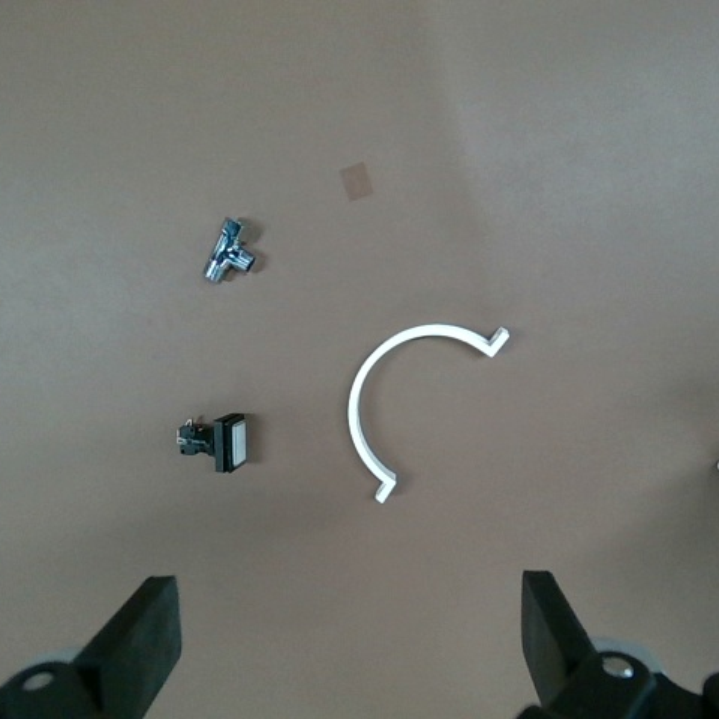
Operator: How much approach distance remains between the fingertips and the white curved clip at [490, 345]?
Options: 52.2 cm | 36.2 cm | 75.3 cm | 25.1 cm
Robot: 36.2 cm
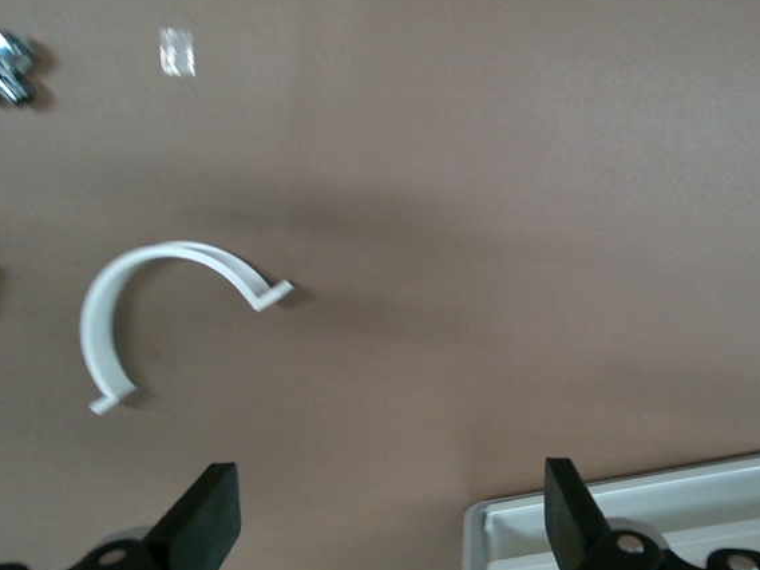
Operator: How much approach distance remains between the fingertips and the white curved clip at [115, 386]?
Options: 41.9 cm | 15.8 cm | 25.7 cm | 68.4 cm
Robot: 25.7 cm
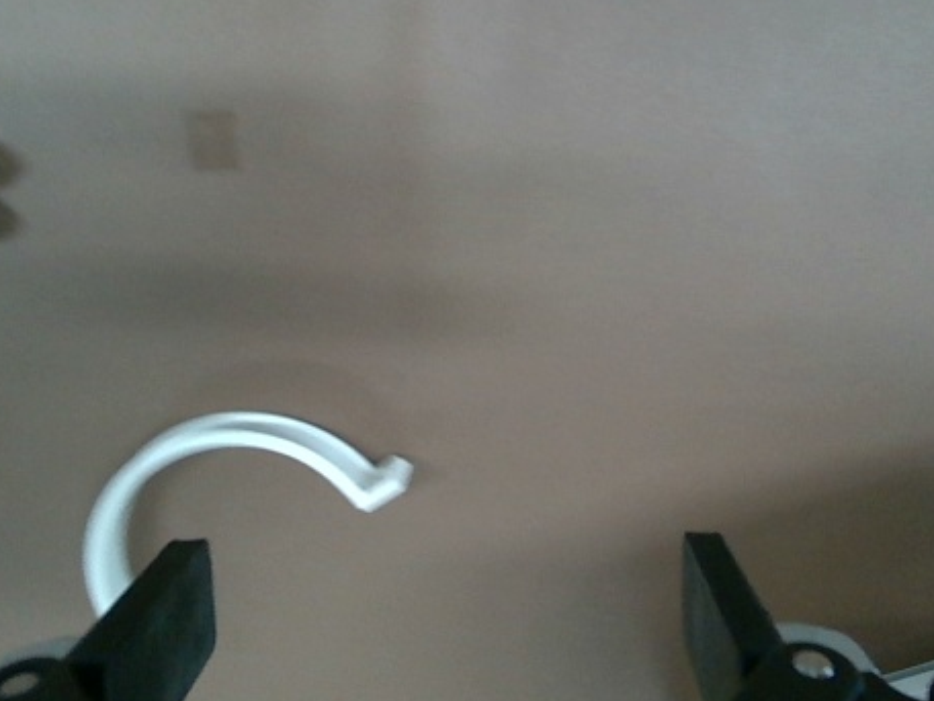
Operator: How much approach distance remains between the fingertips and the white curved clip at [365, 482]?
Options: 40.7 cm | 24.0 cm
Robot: 24.0 cm
